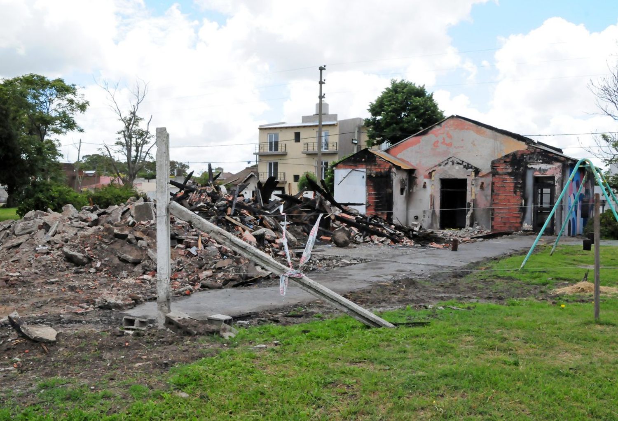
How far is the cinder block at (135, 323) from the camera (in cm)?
654.3
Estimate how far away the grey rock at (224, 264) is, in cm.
1117.2
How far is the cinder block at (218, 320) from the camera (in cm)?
631.6
